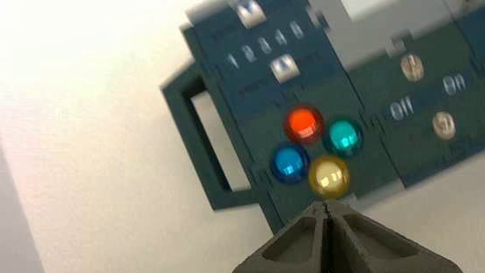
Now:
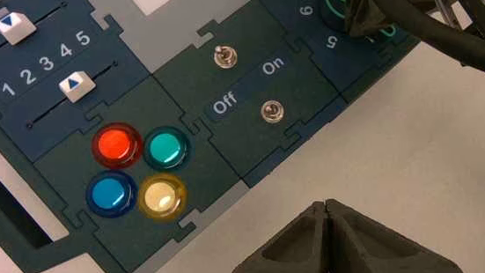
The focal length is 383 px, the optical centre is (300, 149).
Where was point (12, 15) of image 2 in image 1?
[250, 3]
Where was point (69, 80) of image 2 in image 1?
[278, 60]
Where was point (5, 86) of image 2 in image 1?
[230, 57]
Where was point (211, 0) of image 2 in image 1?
[410, 13]
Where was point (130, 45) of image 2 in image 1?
[331, 40]
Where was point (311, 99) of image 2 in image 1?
[483, 120]
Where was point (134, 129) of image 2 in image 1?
[320, 113]
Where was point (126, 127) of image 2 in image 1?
[314, 110]
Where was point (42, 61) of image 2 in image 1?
[260, 40]
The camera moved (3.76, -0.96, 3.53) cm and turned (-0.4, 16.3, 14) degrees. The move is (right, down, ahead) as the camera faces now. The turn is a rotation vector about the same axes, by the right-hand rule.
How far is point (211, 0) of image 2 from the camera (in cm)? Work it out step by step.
Same point in image 1: (410, 13)
Lens distortion: small
Without the rotation = (410, 13) rotated by (0.4, -16.3, -14) degrees = (264, 5)
Shift in x = 264 − 211 = 53 px
Pixels from centre = 264 − 300 = -36 px
Depth = (focal length × move right − pixels from centre × move ahead) / shift = (383 × 3.76 − (-36) × 3.53) / 53 = (1440.08 − (-127.08)) / 53 = 1567.16 / 53 = 29.6 cm
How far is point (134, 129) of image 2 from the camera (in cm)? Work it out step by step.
Same point in image 1: (320, 113)
Lens distortion: small
Without the rotation = (320, 113) rotated by (0.4, -16.3, -14) degrees = (200, 119)
Shift in x = 200 − 134 = 66 px
Pixels from centre = 200 − 300 = -100 px
Depth = (focal length × move right − pixels from centre × move ahead) / shift = (383 × 3.76 − (-100) × 3.53) / 66 = (1440.08 − (-353)) / 66 = 1793.08 / 66 = 27.2 cm
